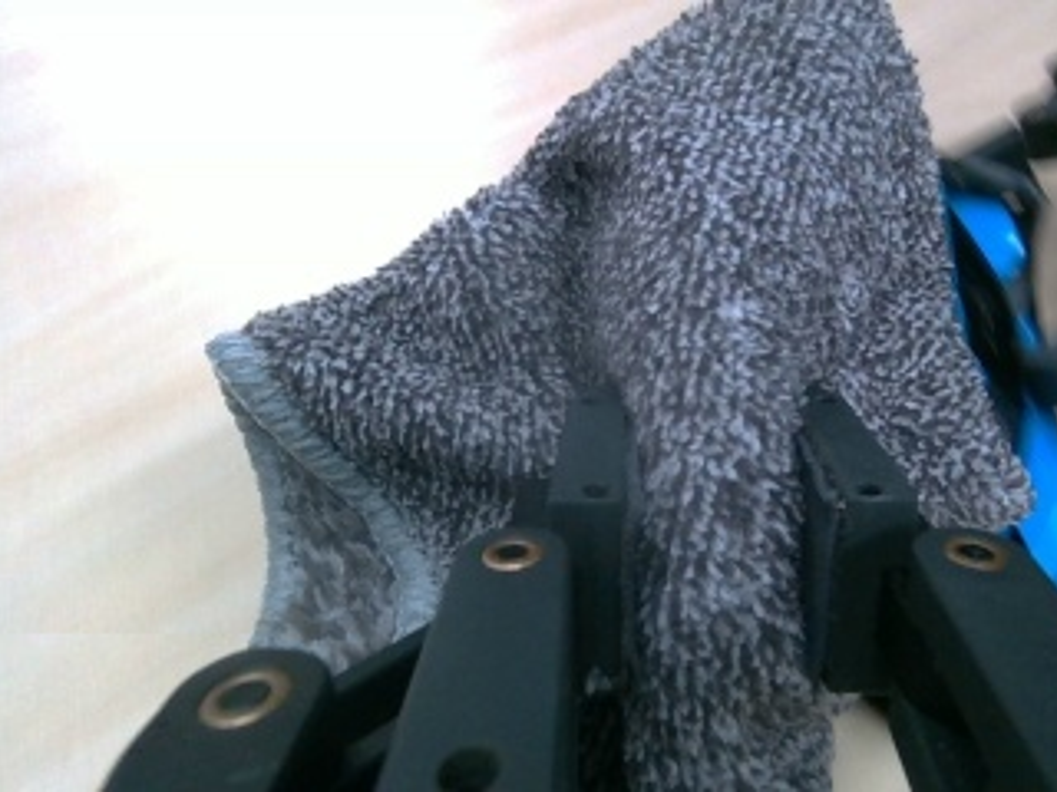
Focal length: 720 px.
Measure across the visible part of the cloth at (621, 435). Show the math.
Physical size ≈ 11.3 cm
Edge pixels: (270, 531), (962, 343)
Apparent size = √((962 − 270)² + (531 − 343)²) = 717 px
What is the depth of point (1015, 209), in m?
0.22
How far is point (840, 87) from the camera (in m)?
0.11
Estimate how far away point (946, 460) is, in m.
0.10
